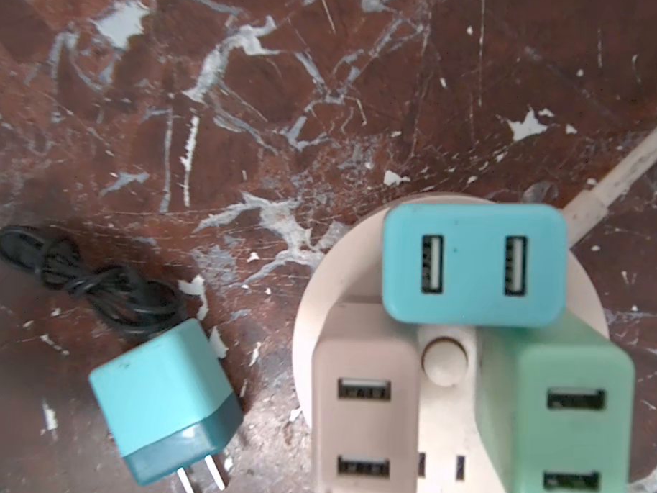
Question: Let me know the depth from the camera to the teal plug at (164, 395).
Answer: 17.4 cm from the camera.

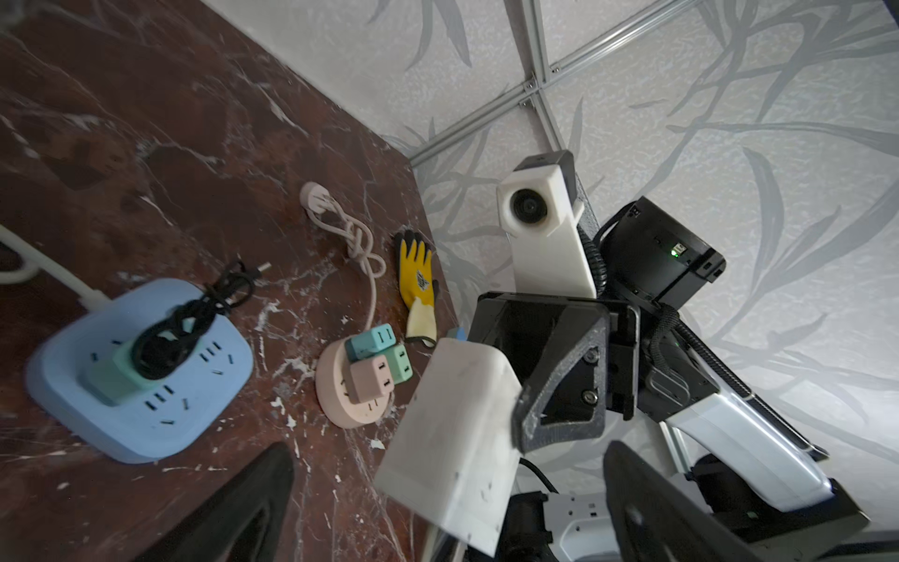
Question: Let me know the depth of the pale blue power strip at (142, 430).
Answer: 19.5 cm from the camera.

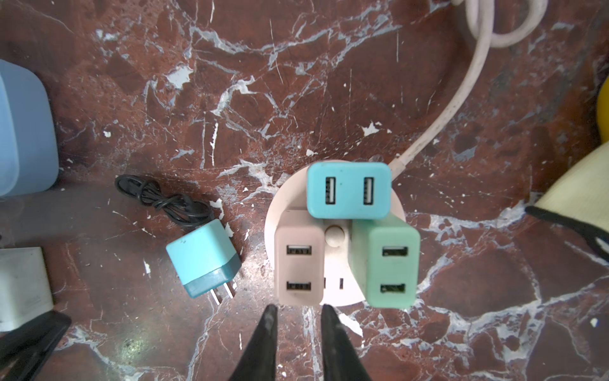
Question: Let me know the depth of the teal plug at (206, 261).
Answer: 16.2 cm from the camera.

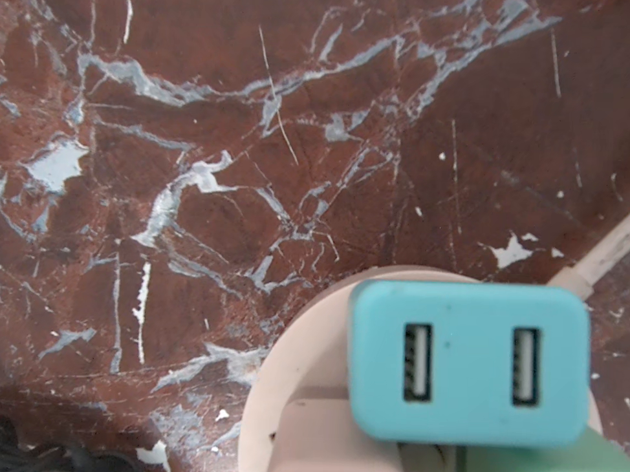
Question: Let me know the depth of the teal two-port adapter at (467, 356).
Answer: 7.5 cm from the camera.

